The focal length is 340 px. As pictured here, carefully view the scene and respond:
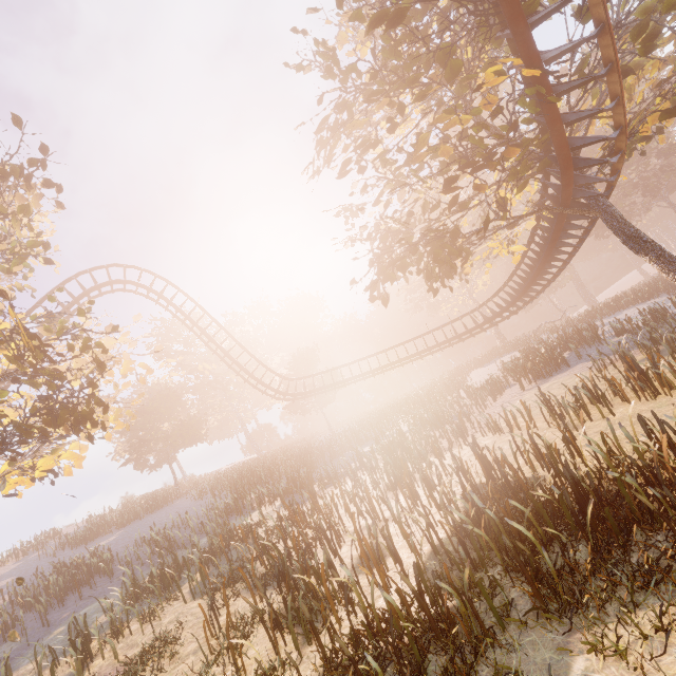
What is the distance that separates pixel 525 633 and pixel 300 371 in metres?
38.7

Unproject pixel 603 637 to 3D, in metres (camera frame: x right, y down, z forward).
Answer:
(3.22, 3.63, 4.09)

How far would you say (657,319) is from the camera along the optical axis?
18.2 meters

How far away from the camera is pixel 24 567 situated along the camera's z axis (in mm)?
27922

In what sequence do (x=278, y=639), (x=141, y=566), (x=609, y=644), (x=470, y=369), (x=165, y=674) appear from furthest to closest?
1. (x=470, y=369)
2. (x=141, y=566)
3. (x=165, y=674)
4. (x=278, y=639)
5. (x=609, y=644)

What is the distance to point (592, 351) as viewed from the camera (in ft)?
63.1

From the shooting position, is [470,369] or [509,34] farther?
[470,369]

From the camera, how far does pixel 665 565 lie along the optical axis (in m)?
4.60

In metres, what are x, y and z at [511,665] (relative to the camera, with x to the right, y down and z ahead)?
(2.17, 4.10, 4.23)

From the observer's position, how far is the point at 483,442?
12.8m

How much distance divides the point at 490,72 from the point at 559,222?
772cm

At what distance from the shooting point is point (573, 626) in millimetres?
4371

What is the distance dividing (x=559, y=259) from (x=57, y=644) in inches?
1030

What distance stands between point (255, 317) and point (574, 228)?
64.6 meters

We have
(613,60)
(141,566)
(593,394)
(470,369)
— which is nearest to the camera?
(613,60)

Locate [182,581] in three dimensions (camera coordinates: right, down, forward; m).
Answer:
(-5.77, 9.01, 12.51)

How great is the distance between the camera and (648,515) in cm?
553

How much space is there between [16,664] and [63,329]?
11.7 m

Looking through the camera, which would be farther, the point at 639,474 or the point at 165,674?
the point at 165,674

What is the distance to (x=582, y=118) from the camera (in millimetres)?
9055

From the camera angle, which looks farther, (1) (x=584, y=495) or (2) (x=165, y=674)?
(2) (x=165, y=674)

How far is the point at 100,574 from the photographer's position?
57.3 ft

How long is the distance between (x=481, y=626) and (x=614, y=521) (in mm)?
2548
